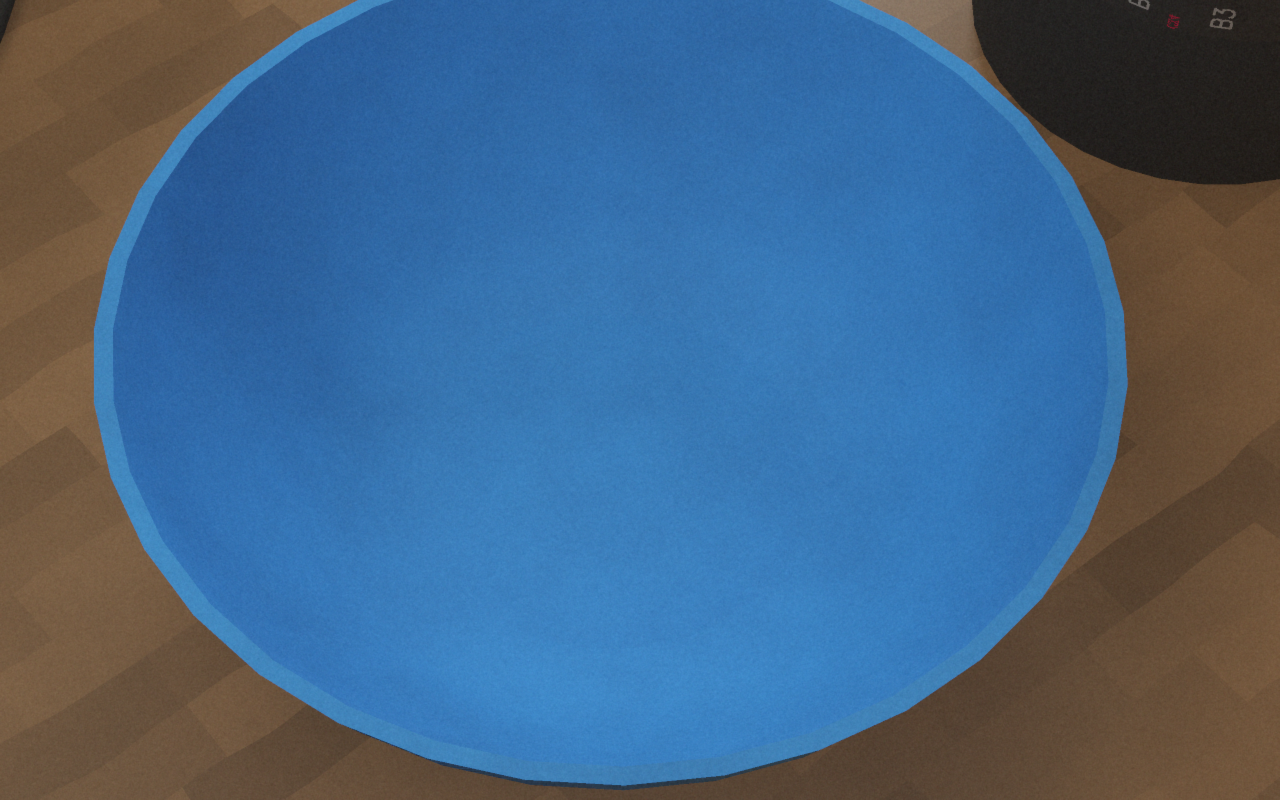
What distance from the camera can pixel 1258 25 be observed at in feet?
1.561

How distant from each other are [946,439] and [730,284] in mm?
54

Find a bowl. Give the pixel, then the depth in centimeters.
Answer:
(610,377), 48.0 centimeters

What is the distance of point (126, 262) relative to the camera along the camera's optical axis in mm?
437

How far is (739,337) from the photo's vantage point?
0.485m

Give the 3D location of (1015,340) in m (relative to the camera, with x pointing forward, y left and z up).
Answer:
(0.455, -0.063, 0.010)

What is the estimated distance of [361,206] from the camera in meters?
0.479

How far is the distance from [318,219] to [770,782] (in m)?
0.127

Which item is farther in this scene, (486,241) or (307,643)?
(486,241)

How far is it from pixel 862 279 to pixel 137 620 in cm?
13.9

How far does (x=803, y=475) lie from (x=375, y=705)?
9.4 cm

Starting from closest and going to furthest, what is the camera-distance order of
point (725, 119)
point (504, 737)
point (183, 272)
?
point (504, 737)
point (183, 272)
point (725, 119)

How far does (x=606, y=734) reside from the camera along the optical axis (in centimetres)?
42.8

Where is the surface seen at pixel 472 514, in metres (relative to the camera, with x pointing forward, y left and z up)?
(0.463, 0.029, -0.020)

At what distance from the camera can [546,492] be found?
1.529ft

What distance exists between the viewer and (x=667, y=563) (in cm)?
45.8

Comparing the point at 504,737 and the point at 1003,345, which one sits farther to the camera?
the point at 1003,345

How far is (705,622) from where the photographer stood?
1.482ft
